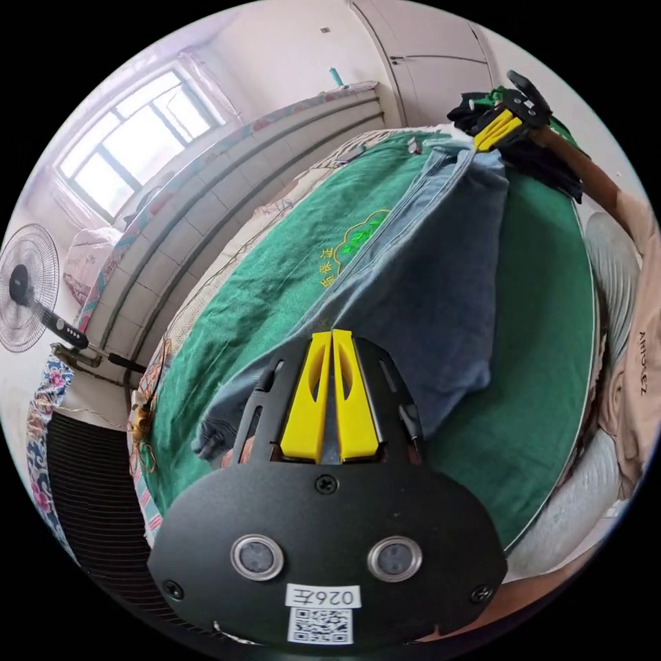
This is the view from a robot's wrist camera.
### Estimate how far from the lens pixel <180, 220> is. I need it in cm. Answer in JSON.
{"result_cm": 81.8}

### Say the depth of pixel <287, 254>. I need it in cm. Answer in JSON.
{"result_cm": 43.3}

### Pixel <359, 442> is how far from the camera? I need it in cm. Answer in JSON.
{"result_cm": 6.4}

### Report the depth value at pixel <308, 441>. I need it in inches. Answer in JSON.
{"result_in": 2.5}

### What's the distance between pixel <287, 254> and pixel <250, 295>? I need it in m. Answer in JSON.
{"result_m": 0.129}

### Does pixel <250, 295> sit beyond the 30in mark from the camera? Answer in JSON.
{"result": false}

